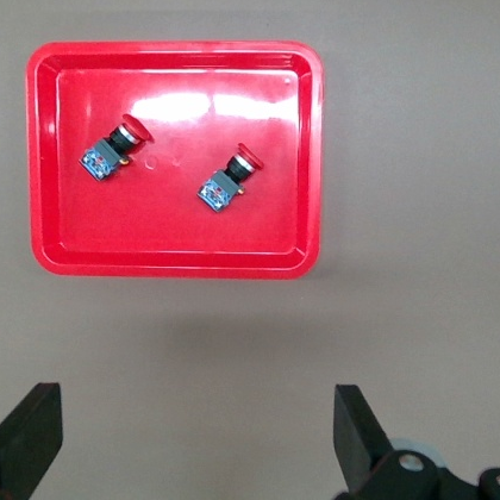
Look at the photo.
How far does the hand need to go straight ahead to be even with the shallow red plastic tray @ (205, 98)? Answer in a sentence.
The forward offset of the shallow red plastic tray @ (205, 98) from the gripper's fingertips along the tool axis is 38.5 cm.

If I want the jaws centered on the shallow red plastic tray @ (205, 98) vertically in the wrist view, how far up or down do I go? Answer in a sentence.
To bring the jaws onto the shallow red plastic tray @ (205, 98) vertically in the wrist view, the gripper should travel 16.9 cm up.

